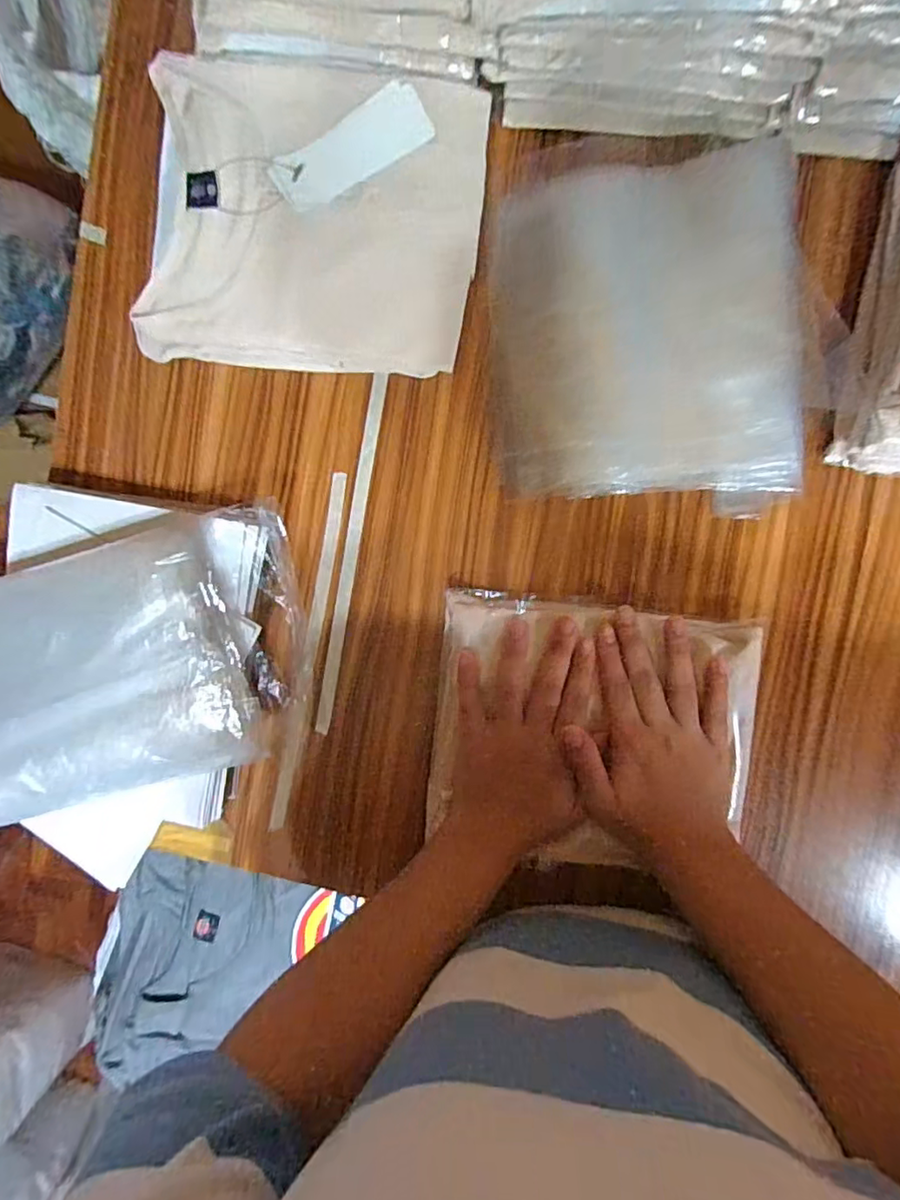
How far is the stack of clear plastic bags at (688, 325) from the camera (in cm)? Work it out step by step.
Opposite edges: (727, 146), (725, 514)
Actual size ≈ 28.4 cm
Apparent size = sqrt((727 - 725)^2 + (514 - 146)^2) = 368 px
Focal length ≈ 570 px
Depth = focal length * actual size / apparent size = 570 * 28.4 / 368 = 44.0 cm
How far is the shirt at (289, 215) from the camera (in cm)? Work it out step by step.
Opposite edges: (158, 205), (480, 231)
Actual size ≈ 25.4 cm
Apparent size = sqrt((480 - 158)^2 + (231 - 205)^2) = 323 px
Depth = focal length * actual size / apparent size = 570 * 25.4 / 323 = 44.8 cm
